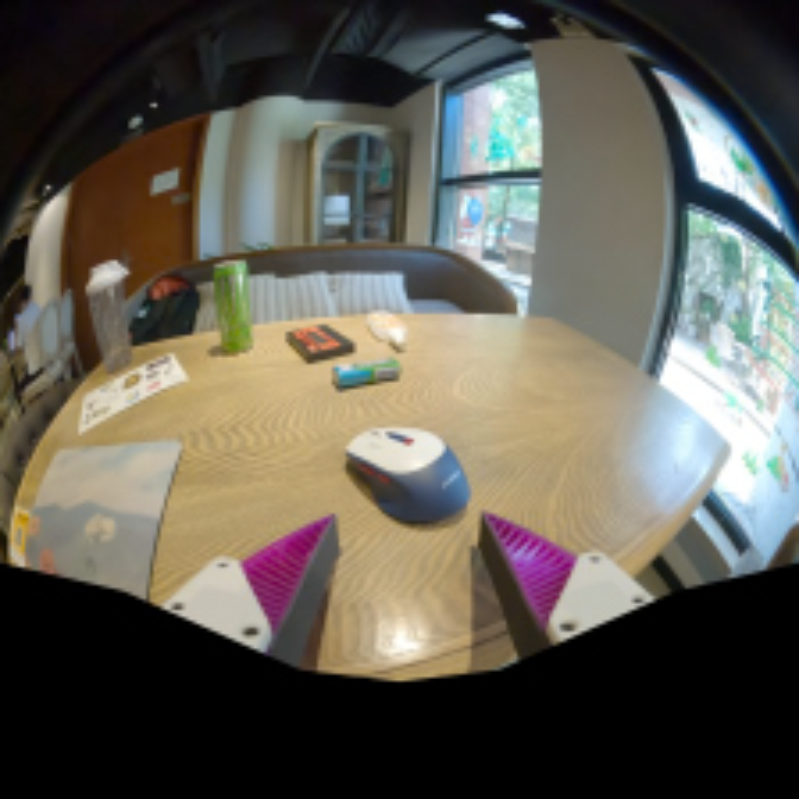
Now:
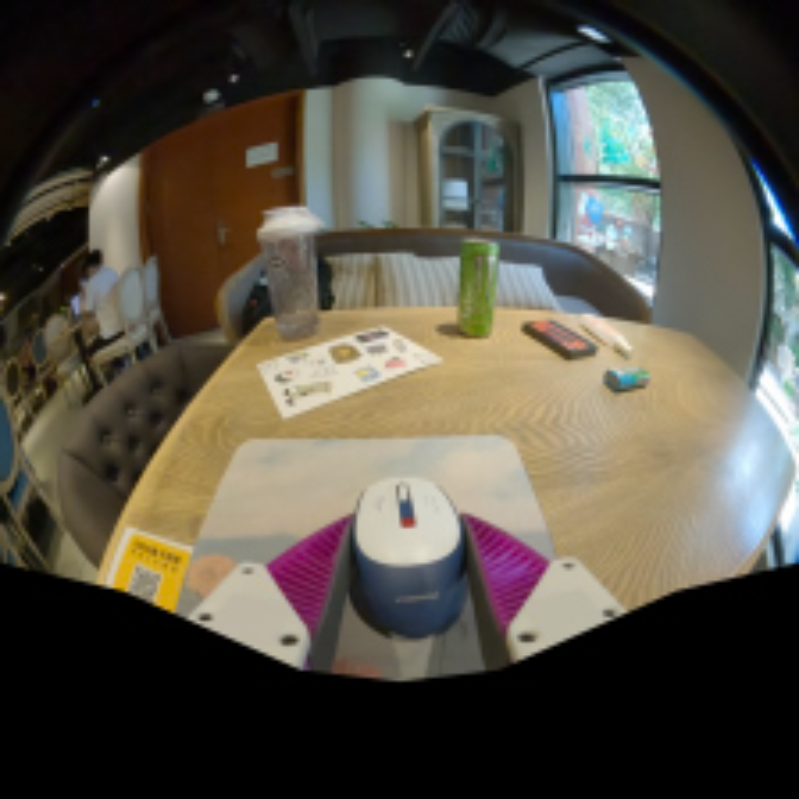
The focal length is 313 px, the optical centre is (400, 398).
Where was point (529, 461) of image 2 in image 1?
[184, 462]
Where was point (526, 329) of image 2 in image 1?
[287, 339]
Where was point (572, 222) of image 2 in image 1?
[454, 226]
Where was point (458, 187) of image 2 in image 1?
[339, 202]
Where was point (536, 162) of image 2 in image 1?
[421, 169]
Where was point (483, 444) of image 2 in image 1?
[161, 447]
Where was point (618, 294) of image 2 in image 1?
[483, 290]
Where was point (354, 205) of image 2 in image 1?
[241, 227]
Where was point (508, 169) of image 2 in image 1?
[395, 179]
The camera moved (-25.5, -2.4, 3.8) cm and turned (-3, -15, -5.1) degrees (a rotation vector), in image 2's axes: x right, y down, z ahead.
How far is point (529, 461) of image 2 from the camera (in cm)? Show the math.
In image 1: (184, 462)
Lens distortion: too large to triangulate
Depth by eye ≈ 25.3 cm
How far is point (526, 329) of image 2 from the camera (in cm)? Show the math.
In image 1: (287, 339)
Lens distortion: too large to triangulate
Depth by eye ≈ 48.7 cm
